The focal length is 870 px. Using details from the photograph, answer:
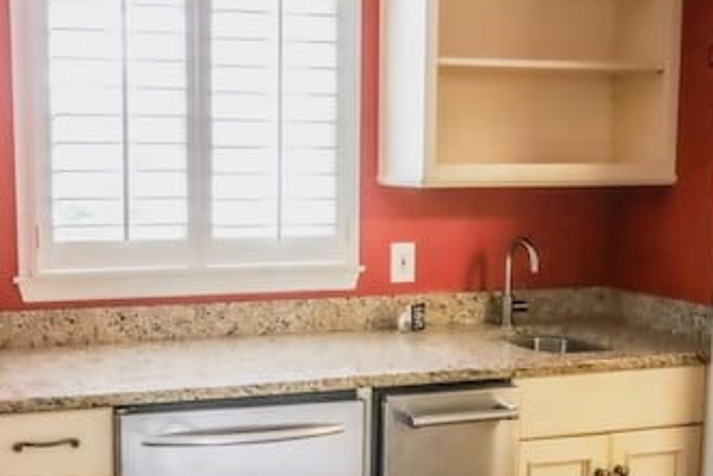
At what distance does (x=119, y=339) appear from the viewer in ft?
8.65

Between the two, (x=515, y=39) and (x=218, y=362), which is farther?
(x=515, y=39)

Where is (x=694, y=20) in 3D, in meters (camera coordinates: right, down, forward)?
(1.09, -0.71, 3.06)

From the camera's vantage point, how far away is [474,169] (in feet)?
9.07

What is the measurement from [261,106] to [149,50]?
1.28 ft

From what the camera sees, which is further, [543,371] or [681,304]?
[681,304]

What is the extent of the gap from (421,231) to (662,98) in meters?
0.88

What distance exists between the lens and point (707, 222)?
9.87ft

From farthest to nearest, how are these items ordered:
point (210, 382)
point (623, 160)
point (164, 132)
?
point (623, 160) → point (164, 132) → point (210, 382)

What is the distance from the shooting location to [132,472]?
206cm

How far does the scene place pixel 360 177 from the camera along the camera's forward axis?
9.66ft

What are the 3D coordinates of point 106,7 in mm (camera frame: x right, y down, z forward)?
(-746, -689, 2563)

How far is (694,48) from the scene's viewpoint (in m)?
3.06

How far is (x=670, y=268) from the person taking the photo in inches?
124

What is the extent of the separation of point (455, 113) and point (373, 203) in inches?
16.7

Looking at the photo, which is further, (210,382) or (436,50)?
(436,50)

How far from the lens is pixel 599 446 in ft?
8.48

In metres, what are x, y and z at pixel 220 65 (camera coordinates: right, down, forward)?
(-0.43, -0.54, 2.71)

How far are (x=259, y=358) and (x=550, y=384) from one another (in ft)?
2.67

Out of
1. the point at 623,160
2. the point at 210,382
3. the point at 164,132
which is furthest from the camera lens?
the point at 623,160

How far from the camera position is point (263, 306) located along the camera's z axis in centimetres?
283

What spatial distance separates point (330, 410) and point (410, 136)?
0.94 m

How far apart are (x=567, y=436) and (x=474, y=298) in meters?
0.70
